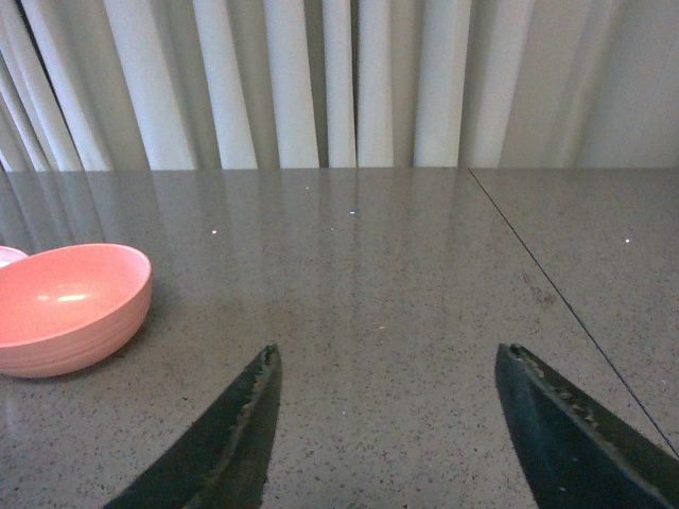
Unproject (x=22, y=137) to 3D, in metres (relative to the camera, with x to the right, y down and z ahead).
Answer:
(-0.505, -0.195, 0.666)

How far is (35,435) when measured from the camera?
0.26 meters

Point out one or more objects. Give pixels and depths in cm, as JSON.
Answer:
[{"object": "bowl", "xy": [65, 308], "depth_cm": 34.8}]

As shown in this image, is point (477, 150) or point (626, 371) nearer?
point (626, 371)

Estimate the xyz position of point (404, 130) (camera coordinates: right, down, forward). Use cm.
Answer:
(10.5, -20.9, 68.5)

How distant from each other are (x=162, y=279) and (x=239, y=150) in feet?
1.08

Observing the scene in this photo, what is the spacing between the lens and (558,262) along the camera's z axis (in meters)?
0.43

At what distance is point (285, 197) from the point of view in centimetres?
58.9

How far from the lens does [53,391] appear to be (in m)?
0.29

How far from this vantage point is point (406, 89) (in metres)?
0.65

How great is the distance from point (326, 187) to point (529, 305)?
0.35m

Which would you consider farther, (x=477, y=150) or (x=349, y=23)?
(x=477, y=150)

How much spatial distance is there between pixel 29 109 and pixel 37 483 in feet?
2.05

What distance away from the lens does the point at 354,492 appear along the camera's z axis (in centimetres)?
22.6

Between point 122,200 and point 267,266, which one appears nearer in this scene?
point 267,266

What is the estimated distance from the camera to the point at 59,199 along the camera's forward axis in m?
0.59

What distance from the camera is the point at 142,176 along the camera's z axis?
2.173 feet

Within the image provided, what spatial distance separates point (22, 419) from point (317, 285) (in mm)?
238
